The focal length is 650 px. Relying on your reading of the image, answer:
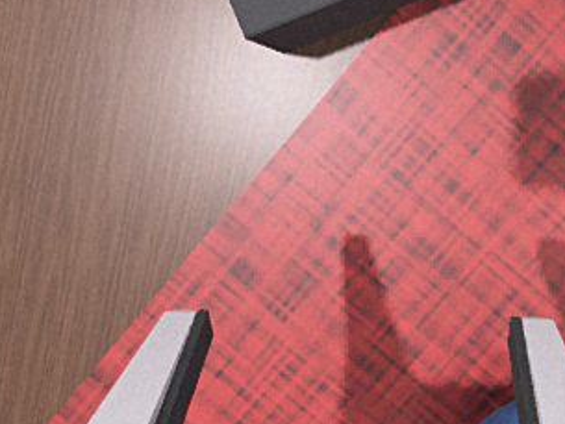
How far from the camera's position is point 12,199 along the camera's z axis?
27.1cm

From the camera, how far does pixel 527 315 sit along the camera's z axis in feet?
0.782

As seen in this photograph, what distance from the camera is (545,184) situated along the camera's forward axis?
229mm

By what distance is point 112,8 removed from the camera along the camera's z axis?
25.1cm

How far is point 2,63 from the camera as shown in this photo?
263 millimetres

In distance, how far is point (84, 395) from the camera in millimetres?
278

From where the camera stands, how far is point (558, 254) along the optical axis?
23.2cm

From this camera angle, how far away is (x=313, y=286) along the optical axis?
253 millimetres
